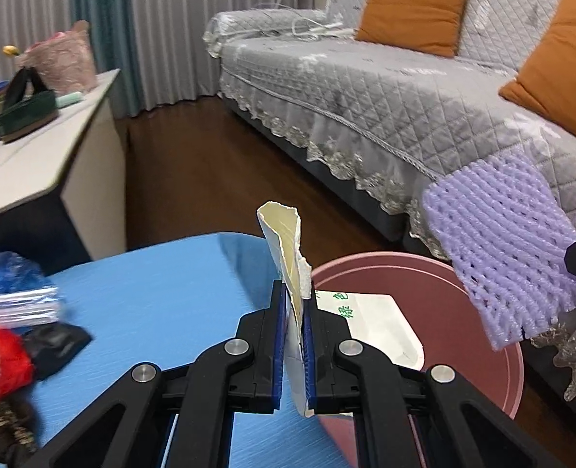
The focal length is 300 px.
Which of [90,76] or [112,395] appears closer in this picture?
[112,395]

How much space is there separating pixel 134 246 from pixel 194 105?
1.36 meters

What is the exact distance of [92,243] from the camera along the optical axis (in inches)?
11.55

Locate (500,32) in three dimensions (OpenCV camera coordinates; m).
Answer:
(0.737, -0.685, 0.655)

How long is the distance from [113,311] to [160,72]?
195.6 cm

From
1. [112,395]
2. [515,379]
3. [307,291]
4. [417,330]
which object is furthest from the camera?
[417,330]

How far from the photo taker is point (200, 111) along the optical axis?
1650 millimetres

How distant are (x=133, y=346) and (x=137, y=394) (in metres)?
0.17

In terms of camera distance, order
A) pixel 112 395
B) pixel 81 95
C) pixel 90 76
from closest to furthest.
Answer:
pixel 112 395, pixel 81 95, pixel 90 76

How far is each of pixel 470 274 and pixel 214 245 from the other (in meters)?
0.23

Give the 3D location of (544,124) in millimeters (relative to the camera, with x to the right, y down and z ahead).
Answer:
(365, -148, 284)

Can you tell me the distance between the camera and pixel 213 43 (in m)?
1.29

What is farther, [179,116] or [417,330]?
[179,116]

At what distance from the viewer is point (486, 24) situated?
0.69m

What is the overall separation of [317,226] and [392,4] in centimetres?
98.3

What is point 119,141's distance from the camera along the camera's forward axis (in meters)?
0.71

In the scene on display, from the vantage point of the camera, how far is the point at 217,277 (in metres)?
0.26

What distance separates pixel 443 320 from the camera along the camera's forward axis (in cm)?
31.1

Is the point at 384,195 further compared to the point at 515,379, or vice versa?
the point at 384,195

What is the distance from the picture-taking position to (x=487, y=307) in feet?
0.48

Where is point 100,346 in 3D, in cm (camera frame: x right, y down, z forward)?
(-15.2, 9.4, 19.6)

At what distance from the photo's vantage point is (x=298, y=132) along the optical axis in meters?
0.83

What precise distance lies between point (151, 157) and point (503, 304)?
1.32m
